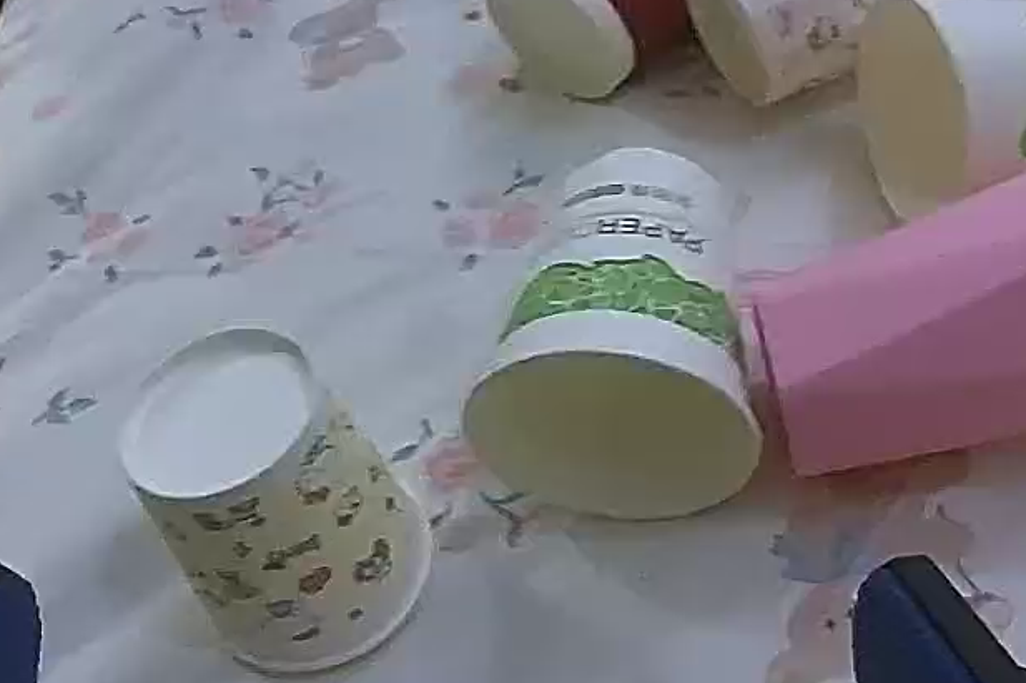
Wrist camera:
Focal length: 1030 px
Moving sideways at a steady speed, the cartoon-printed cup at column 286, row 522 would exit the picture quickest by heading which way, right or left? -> left
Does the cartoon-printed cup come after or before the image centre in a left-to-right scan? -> before
